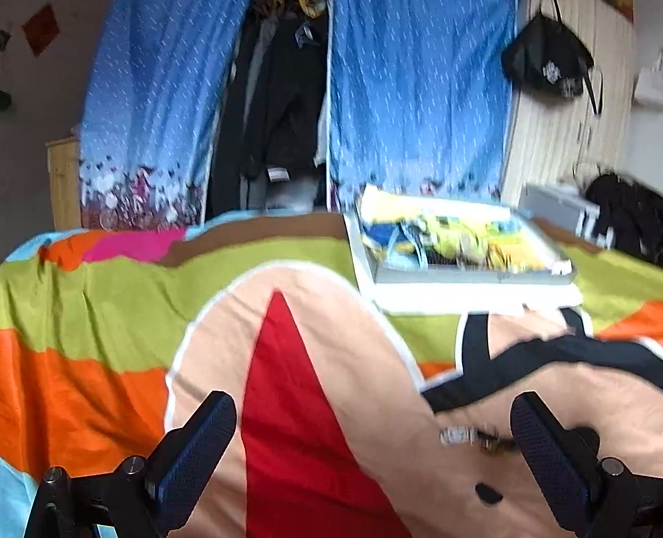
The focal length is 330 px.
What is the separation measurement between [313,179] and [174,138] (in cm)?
57.5

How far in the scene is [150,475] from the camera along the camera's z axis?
61 mm

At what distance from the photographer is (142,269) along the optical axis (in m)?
0.447

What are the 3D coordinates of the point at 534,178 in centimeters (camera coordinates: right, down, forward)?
(82.1, -39.8, 115.2)

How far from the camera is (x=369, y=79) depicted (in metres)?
0.997

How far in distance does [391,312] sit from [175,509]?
345 mm

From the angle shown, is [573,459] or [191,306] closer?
[573,459]

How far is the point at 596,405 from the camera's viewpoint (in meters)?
0.285

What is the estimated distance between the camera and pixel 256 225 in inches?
22.03

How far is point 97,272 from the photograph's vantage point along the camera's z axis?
0.446 m

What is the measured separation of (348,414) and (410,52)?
1.140 metres

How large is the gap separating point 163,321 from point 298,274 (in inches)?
7.02

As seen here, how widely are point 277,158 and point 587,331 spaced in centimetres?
107.7

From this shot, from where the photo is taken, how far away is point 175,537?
15.2 centimetres

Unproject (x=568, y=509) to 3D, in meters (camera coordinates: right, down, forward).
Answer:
(0.057, 0.059, 0.049)

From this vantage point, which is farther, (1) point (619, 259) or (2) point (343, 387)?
(1) point (619, 259)

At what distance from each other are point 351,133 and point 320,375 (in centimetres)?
91.3

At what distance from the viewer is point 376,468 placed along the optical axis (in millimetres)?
259

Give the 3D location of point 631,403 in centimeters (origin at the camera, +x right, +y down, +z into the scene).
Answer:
(38.1, 16.5, 26.7)

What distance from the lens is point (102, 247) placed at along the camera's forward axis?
1.712 feet

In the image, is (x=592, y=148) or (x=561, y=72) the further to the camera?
(x=592, y=148)

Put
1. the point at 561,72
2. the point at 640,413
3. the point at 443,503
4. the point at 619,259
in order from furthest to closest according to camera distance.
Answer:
the point at 561,72, the point at 619,259, the point at 640,413, the point at 443,503

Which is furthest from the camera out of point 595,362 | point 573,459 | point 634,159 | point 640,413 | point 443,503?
point 634,159
